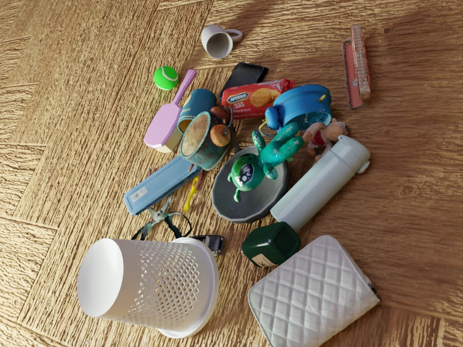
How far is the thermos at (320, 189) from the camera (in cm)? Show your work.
Edges: (361, 143), (286, 223)
True span across the view ≈ 20.1 cm
Span in the image = √((361 − 286)² + (223 − 143)²) = 110 px
Focal length ≈ 490 px
Depth = focal length × true span / span in the image = 490 × 20.1 / 110 = 89.5 cm
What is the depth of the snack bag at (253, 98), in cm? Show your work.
Edges: (220, 99), (294, 87)
True span across the view ≈ 16.4 cm
Span in the image = √((294 − 220)² + (99 − 87)²) = 75 px
Depth = focal length × true span / span in the image = 490 × 16.4 / 75 = 107.1 cm
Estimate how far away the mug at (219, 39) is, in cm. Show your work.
Edges: (200, 36), (242, 36)
True span across the view ≈ 11.0 cm
Span in the image = 242 − 200 = 42 px
Depth = focal length × true span / span in the image = 490 × 11.0 / 42 = 128.3 cm
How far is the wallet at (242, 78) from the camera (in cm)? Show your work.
Edges: (221, 91), (268, 70)
True span across the view ≈ 12.4 cm
Span in the image = √((268 − 221)² + (91 − 70)²) = 51 px
Depth = focal length × true span / span in the image = 490 × 12.4 / 51 = 119.1 cm
